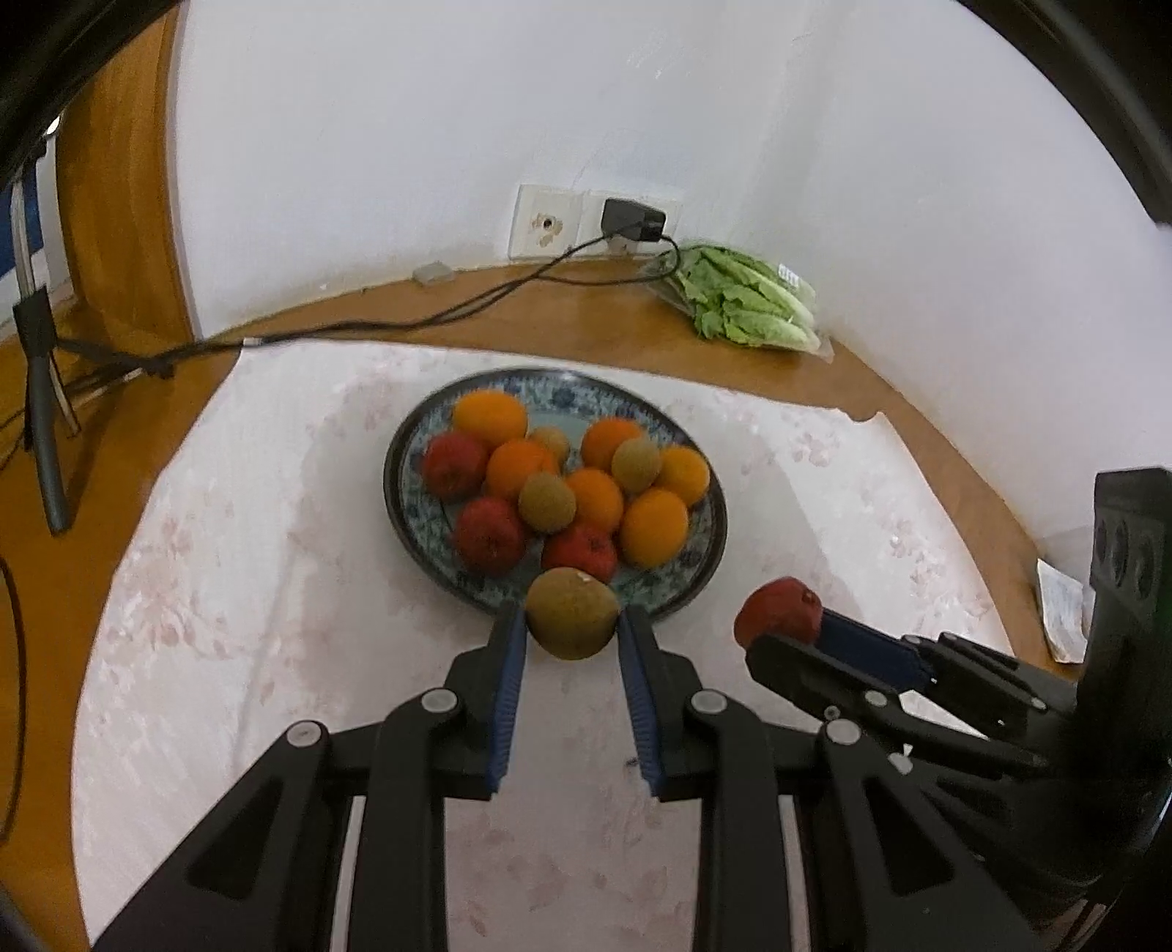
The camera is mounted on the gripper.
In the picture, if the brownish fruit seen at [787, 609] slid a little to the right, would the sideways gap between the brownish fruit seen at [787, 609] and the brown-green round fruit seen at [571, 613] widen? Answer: Yes.
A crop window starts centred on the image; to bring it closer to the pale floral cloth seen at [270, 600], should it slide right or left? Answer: Left.
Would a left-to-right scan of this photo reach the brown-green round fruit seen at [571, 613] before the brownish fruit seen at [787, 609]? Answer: Yes.
